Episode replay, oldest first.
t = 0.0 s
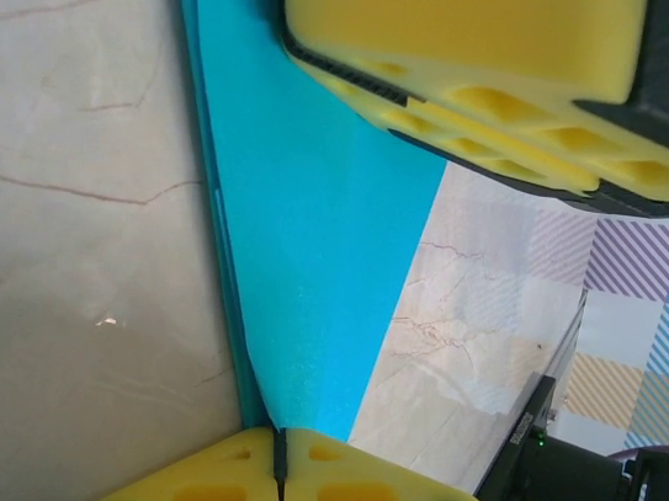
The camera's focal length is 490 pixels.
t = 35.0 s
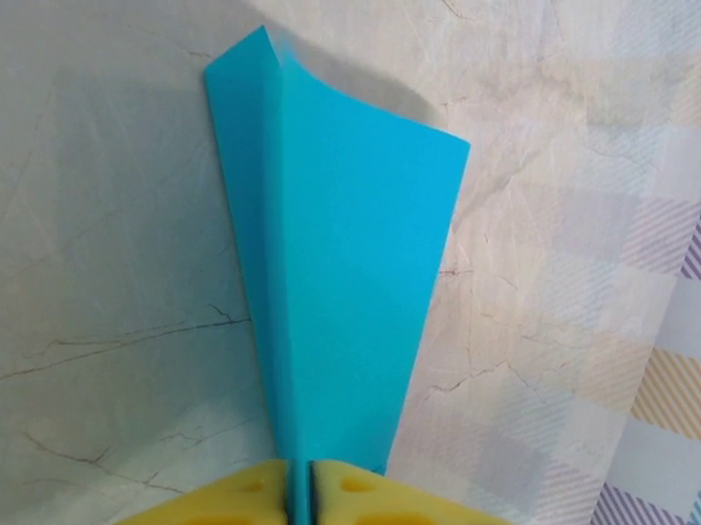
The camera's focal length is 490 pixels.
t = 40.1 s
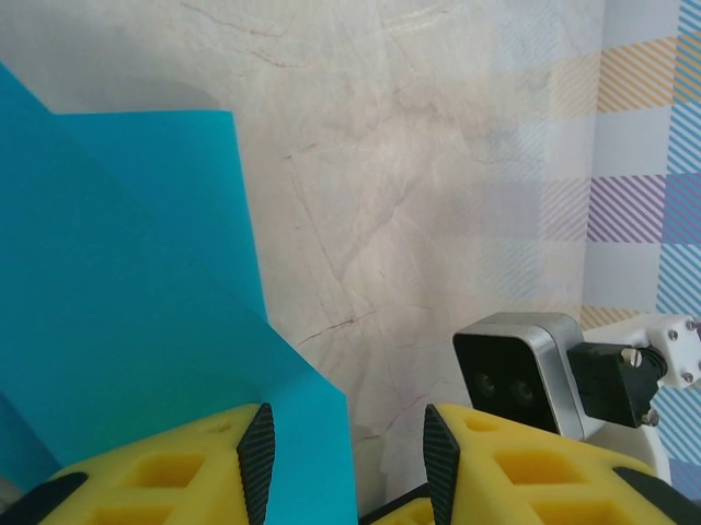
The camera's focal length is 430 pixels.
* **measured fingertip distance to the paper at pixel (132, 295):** 5.1 cm
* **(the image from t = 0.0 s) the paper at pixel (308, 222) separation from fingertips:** 4.5 cm
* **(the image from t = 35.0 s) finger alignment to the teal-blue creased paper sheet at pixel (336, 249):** 0.9 cm right; 3.2 cm up
